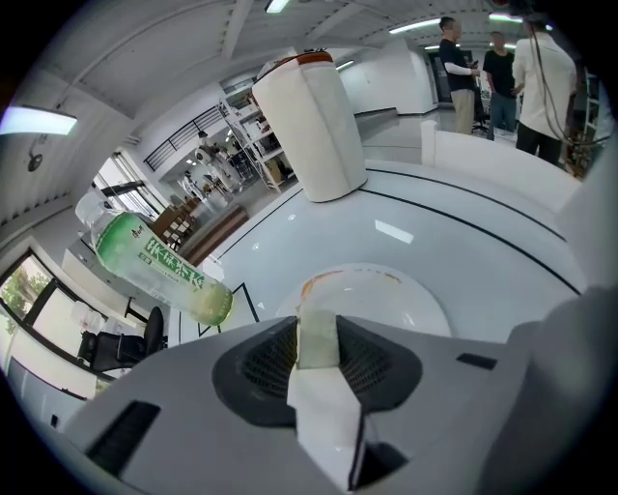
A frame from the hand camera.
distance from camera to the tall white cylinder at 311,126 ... 160 mm
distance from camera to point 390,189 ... 206 mm
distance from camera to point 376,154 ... 2237 mm
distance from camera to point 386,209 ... 184 mm
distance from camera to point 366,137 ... 2999 mm
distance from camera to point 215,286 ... 168 mm
